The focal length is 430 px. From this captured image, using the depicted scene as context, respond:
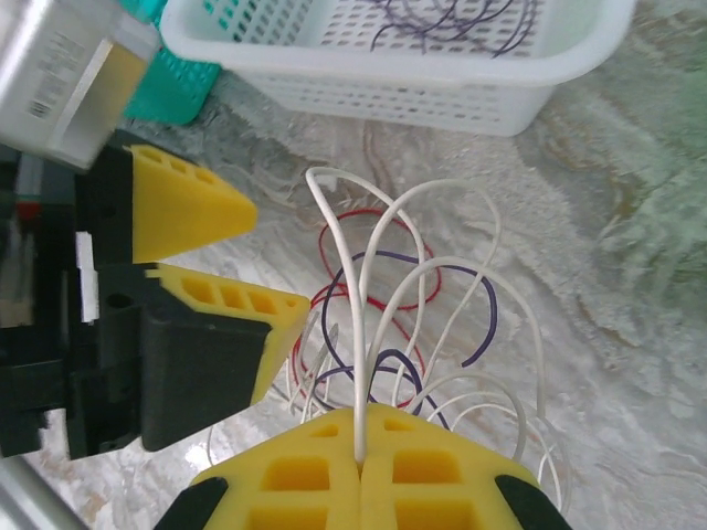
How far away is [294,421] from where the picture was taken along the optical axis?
0.272 meters

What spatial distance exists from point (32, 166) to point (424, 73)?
0.162 metres

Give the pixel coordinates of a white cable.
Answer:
(354, 309)

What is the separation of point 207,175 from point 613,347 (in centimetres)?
23.4

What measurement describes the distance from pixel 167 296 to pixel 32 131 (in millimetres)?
51

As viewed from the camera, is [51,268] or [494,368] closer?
[51,268]

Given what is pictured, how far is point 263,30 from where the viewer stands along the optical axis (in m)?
0.327

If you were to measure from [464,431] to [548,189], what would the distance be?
0.159 m

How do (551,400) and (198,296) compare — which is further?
(551,400)

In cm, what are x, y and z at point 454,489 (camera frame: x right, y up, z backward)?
(1.4, -3.2, -6.0)

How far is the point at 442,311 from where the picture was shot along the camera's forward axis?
269 mm

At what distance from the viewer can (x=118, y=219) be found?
185 millimetres

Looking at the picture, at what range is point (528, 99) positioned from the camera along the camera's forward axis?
0.753 ft

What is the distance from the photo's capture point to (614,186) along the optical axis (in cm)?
26.5

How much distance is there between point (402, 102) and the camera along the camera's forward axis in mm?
270

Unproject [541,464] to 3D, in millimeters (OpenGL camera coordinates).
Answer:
(100, -106, -228)

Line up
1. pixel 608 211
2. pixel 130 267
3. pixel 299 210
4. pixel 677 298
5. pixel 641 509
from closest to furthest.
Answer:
pixel 130 267 → pixel 641 509 → pixel 677 298 → pixel 608 211 → pixel 299 210

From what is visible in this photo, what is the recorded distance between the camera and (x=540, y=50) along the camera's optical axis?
302 mm
